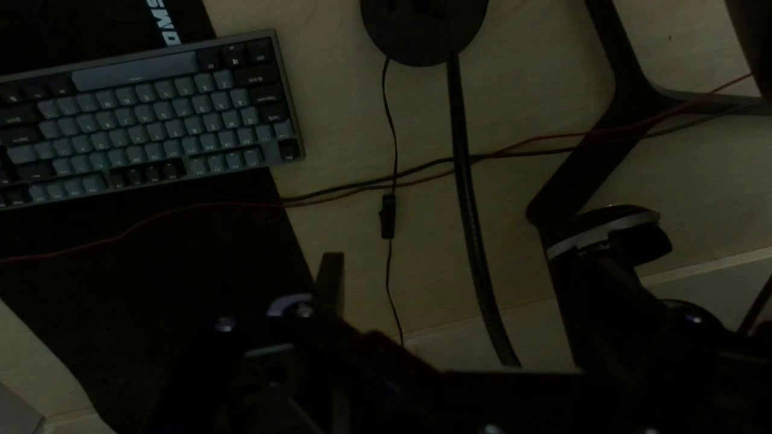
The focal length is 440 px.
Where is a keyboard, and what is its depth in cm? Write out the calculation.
Location: (175, 113)
Edge pixels: (130, 54), (153, 184)
Size in the image = √((153 - 130)² + (184 - 54)²) = 132 px
Physical size ≈ 12.9 cm
Distance = focal length × physical size / size in the image = 440 × 12.9 / 132 = 43.0 cm
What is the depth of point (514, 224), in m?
0.586
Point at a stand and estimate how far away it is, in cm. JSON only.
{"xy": [644, 100], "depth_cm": 48.6}
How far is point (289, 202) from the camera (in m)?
0.540
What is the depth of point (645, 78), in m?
0.472
